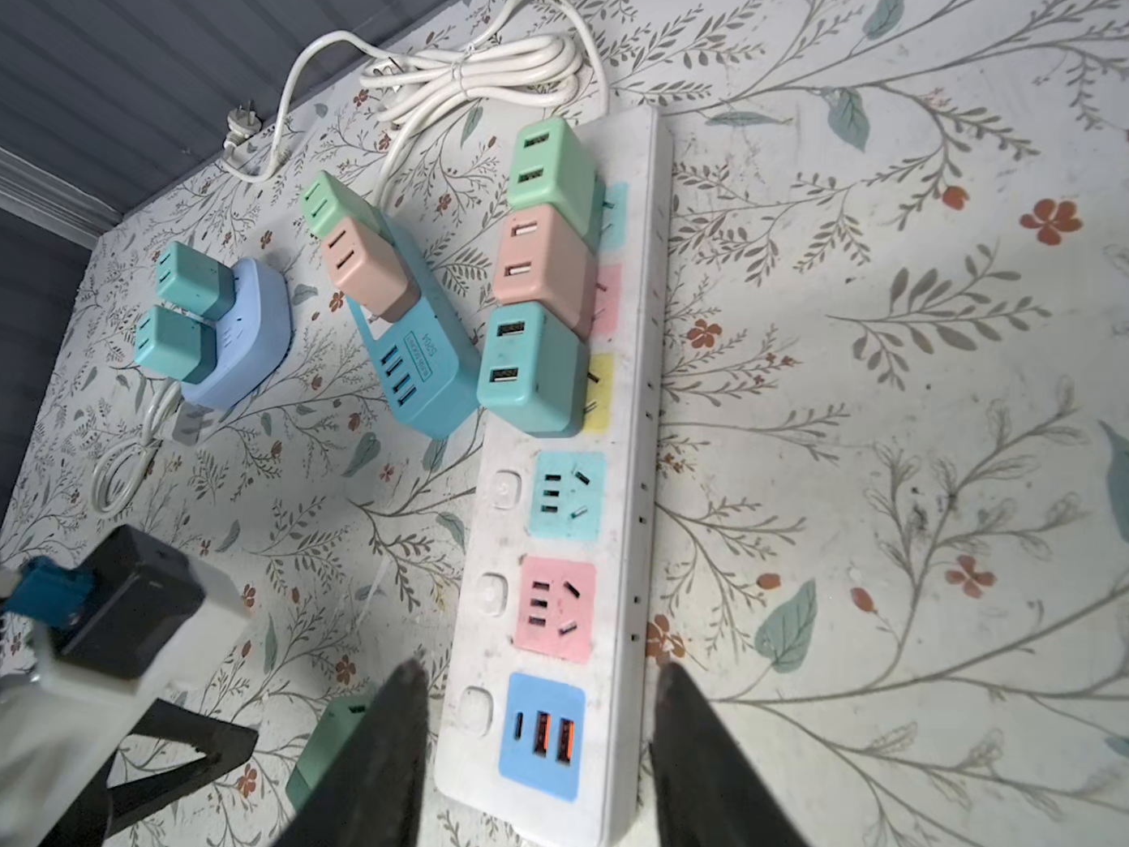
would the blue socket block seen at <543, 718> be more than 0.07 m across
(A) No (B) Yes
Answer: (A) No
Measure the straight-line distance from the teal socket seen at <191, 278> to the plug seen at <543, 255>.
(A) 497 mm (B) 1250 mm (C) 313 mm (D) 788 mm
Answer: (C) 313 mm
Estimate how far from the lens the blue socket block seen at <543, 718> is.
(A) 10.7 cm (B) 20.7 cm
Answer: (B) 20.7 cm
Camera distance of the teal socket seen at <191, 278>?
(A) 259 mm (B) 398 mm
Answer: (B) 398 mm
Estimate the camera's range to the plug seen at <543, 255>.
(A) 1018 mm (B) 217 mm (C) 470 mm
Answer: (B) 217 mm
